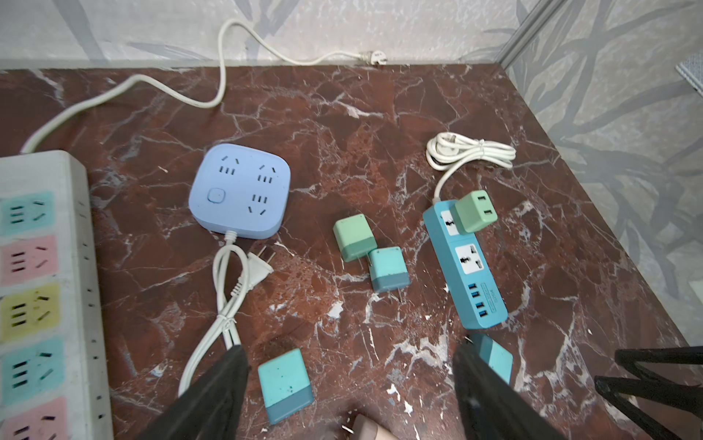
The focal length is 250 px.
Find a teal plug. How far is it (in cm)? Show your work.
Position in the image: (474, 214)
Endpoints: (465, 196), (481, 229)
Apparent span = √((481 − 465)² + (229 − 196)²) = 37 px
True span ≈ 4.4 cm
Distance = focal length × true span ÷ apparent span = 250 × 4.4 ÷ 37 = 29.7 cm
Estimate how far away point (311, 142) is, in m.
0.367
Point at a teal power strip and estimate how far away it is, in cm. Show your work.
Position in the image: (482, 310)
Endpoints: (443, 273), (483, 257)
Apparent span = √((483 − 443)² + (273 − 257)²) = 43 px
True span ≈ 5.7 cm
Distance = focal length × true span ÷ apparent span = 250 × 5.7 ÷ 43 = 33.1 cm
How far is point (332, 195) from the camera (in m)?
0.343
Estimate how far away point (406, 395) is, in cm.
27.3
